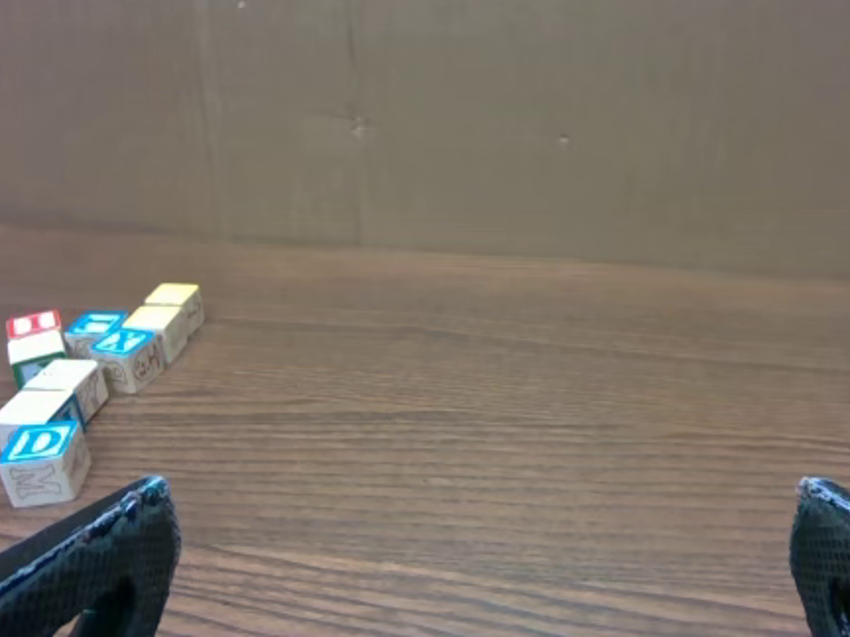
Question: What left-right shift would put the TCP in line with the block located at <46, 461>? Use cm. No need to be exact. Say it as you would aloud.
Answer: Left by twenty-two centimetres

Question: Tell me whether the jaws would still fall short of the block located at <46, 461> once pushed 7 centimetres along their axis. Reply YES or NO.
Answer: YES

